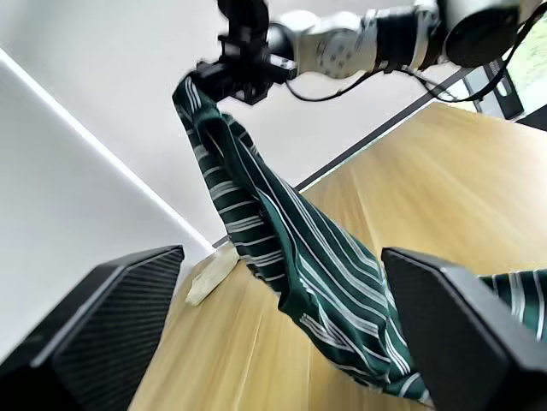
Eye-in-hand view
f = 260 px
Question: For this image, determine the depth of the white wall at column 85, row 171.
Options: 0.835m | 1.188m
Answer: 0.835m

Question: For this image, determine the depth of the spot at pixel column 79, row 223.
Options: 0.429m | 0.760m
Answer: 0.760m

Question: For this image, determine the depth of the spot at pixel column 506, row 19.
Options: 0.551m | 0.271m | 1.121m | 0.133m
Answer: 0.271m

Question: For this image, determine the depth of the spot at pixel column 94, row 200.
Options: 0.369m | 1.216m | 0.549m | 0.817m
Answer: 0.817m

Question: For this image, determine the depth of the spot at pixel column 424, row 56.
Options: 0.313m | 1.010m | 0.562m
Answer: 0.313m

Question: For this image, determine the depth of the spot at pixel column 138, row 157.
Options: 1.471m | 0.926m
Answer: 0.926m

